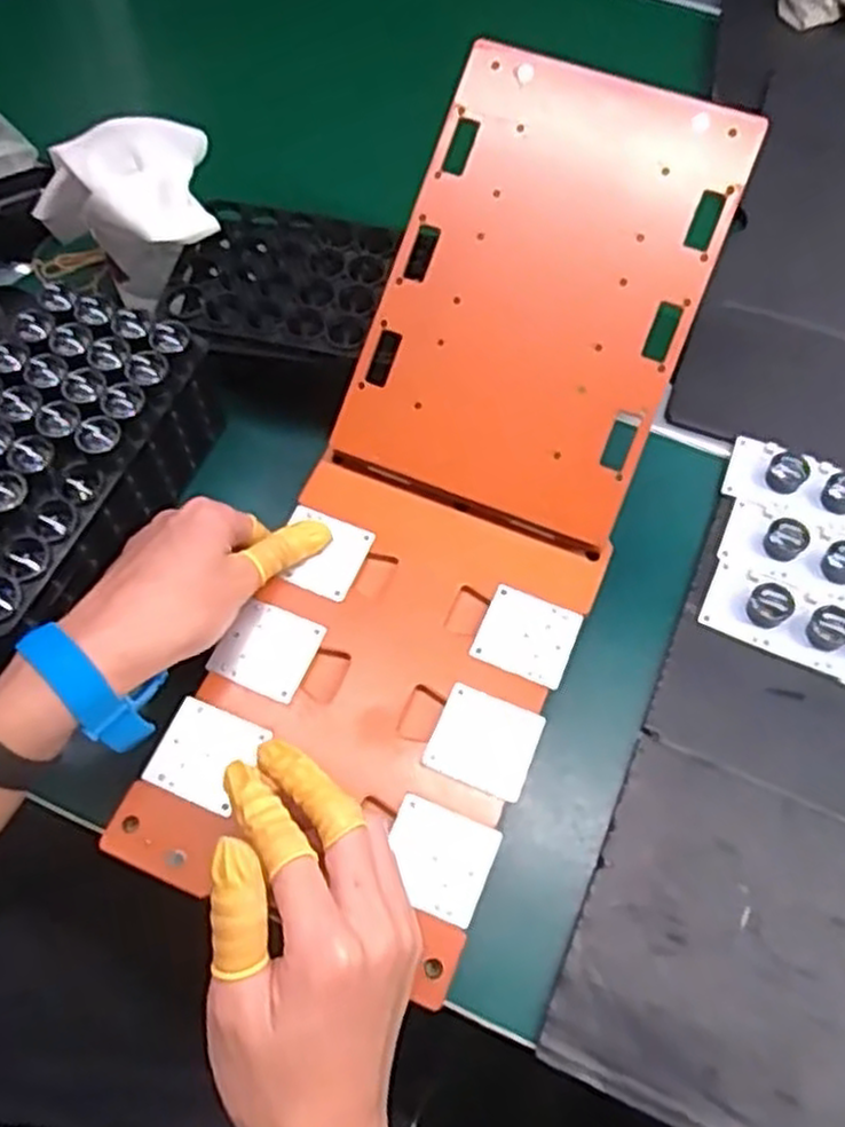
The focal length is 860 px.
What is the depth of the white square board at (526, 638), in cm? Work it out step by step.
Opposite edges: (482, 618), (570, 654)
True size: about 4.9 cm
Size in the image = sqrt((570 - 482)^2 + (654 - 618)^2) = 95 px
Depth = focal length * true size / size in the image = 860 * 4.9 / 95 = 44.4 cm
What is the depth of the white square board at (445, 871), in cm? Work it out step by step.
Opposite edges: (388, 838), (487, 879)
True size: about 4.9 cm
Size in the image = sqrt((487 - 388)^2 + (879 - 838)^2) = 107 px
Depth = focal length * true size / size in the image = 860 * 4.9 / 107 = 39.4 cm
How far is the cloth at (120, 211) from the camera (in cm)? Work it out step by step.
Opposite edges: (125, 117), (127, 306)
True size: about 11.4 cm
Size in the image = sqrt((127 - 125)^2 + (306 - 117)^2) = 189 px
Depth = focal length * true size / size in the image = 860 * 11.4 / 189 = 51.9 cm
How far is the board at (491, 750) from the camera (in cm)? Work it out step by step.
Opposite edges: (436, 724), (531, 763)
True size: about 5.0 cm
Size in the image = sqrt((531 - 436)^2 + (763 - 724)^2) = 103 px
Depth = focal length * true size / size in the image = 860 * 5.0 / 103 = 41.7 cm
